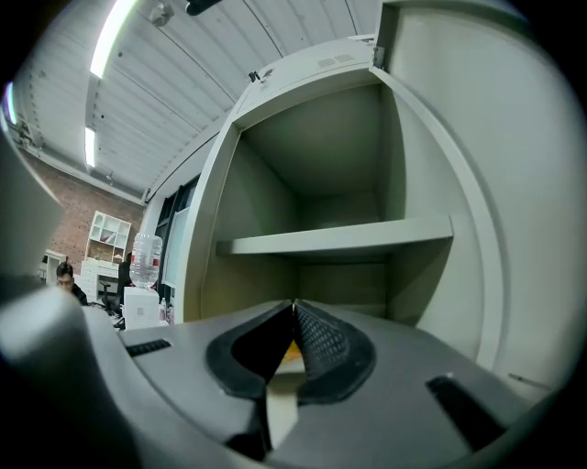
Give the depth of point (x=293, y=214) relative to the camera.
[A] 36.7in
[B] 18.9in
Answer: [B] 18.9in
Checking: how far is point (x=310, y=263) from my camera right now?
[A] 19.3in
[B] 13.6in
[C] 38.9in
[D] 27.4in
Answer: [A] 19.3in
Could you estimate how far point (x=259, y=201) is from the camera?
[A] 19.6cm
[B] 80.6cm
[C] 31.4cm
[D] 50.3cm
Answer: [C] 31.4cm
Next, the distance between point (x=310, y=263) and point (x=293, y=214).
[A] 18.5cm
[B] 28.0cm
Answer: [A] 18.5cm
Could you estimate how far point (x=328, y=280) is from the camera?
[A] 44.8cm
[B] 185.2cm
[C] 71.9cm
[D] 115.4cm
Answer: [A] 44.8cm
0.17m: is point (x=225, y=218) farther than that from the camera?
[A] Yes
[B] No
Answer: [A] Yes
